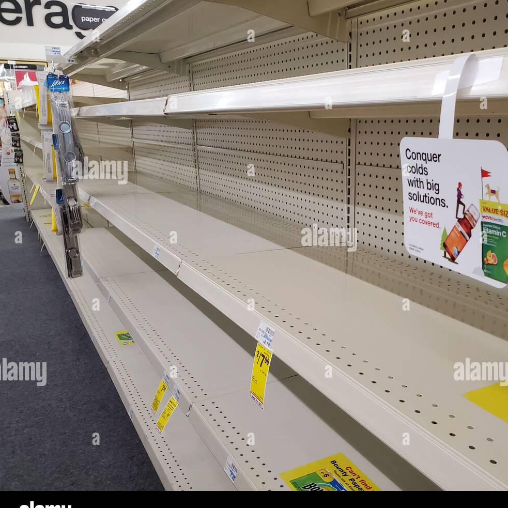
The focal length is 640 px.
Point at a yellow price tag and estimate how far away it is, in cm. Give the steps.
Pixel: (260, 373)
Opposite edges: (257, 404), (263, 345)
Span in pixels = √((263 − 257)² + (404 − 345)²) = 59 px
Physical span ≈ 9.0 cm
Depth = focal length × physical span ÷ span in pixels = 640 × 9.0 ÷ 59 = 97.6 cm
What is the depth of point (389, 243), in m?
1.241
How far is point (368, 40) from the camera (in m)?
1.222
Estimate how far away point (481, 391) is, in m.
0.784
